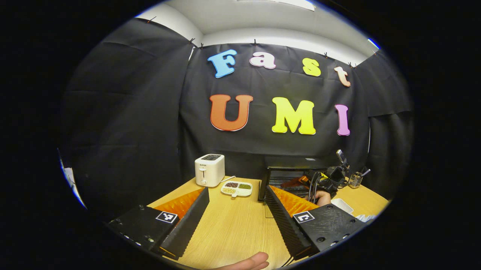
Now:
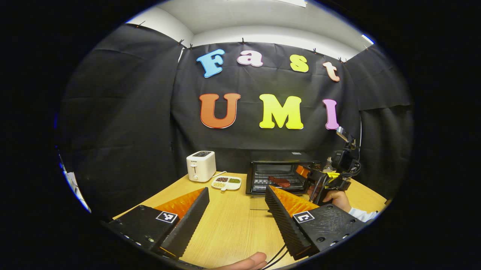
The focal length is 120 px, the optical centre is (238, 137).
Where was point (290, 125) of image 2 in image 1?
[302, 130]
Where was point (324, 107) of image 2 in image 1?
[336, 112]
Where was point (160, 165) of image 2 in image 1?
[165, 167]
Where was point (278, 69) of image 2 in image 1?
[291, 72]
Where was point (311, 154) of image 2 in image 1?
[323, 160]
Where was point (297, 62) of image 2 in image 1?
[310, 65]
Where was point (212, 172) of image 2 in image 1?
[221, 176]
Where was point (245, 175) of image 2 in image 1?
[256, 181]
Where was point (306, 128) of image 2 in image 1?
[318, 133]
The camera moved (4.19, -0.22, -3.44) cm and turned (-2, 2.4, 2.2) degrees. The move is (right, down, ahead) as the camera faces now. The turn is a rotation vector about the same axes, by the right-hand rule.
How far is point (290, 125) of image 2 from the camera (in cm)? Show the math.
In image 1: (302, 130)
Lens distortion: too large to triangulate
Depth ≈ 78.9 cm
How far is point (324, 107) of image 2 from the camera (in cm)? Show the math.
In image 1: (336, 112)
Lens distortion: too large to triangulate
Depth ≈ 72.9 cm
